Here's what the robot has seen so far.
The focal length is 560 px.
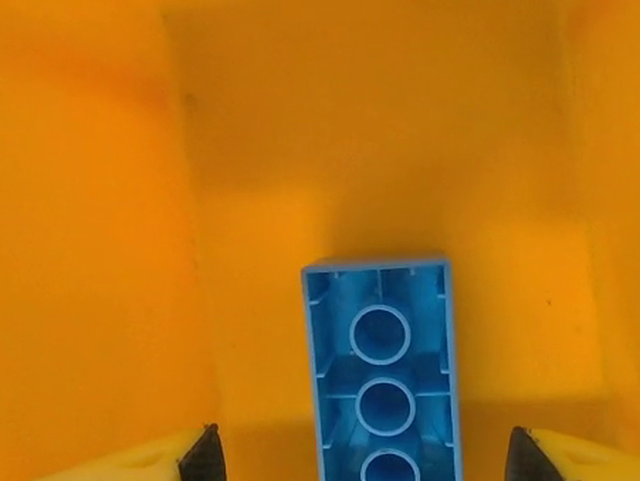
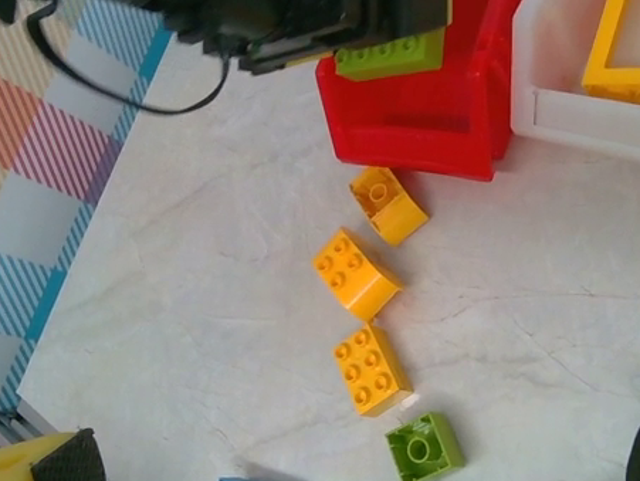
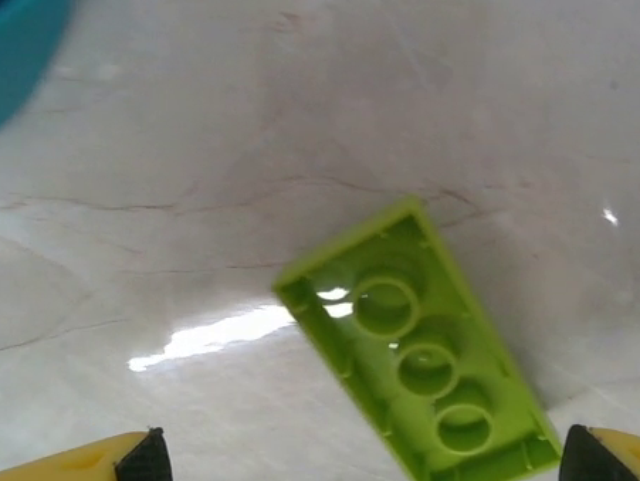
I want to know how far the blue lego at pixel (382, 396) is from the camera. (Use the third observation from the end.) Around 0.123 m.
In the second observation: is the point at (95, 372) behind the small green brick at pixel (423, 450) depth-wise Yes.
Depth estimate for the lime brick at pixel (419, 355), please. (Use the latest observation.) The lime brick at pixel (419, 355) sits about 0.110 m away.
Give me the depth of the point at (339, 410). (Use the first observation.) Estimated at 0.127 m.
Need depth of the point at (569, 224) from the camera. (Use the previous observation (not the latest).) Roughly 0.313 m from the viewpoint.
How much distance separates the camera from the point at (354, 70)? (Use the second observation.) It's about 0.313 m away.
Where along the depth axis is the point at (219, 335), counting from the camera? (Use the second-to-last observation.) The point at (219, 335) sits about 0.455 m away.
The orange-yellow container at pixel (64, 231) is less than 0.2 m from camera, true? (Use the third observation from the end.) Yes.
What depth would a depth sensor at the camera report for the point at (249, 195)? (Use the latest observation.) 0.114 m.
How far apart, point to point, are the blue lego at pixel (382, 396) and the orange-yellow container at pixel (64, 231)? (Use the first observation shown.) Looks like 0.075 m.
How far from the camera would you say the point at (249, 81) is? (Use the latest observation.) It's 0.106 m away.
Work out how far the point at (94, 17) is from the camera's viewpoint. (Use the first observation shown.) Roughly 0.127 m.
